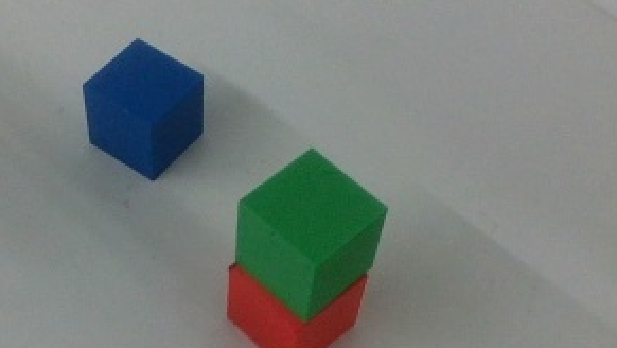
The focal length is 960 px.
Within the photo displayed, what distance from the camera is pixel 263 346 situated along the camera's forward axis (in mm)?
505

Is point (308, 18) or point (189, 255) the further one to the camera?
point (308, 18)

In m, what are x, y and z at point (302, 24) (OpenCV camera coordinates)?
(-0.005, -0.101, 0.660)

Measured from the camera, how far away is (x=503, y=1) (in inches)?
27.40

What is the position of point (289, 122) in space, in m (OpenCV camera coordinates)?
(-0.012, -0.033, 0.607)

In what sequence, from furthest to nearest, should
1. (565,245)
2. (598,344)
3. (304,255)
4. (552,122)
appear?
(552,122) → (565,245) → (598,344) → (304,255)

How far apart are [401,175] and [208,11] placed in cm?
17.8

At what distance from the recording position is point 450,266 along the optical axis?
55.7 cm

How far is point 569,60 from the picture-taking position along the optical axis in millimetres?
669

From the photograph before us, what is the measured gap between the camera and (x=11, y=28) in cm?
62.8

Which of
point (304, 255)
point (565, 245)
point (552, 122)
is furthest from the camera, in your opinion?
point (552, 122)

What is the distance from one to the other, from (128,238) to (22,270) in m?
0.06

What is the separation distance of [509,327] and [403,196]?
101 millimetres

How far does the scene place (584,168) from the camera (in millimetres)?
613

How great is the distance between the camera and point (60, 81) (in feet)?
1.99

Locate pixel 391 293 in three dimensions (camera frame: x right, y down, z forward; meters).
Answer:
(0.047, 0.067, 0.541)

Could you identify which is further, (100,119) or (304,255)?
(100,119)

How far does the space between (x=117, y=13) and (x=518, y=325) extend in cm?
32.9

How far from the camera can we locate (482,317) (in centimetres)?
53.9

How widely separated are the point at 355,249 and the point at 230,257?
4.71 inches

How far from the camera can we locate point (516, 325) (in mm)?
539

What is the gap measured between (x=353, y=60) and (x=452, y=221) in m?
0.14

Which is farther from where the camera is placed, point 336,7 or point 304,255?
point 336,7
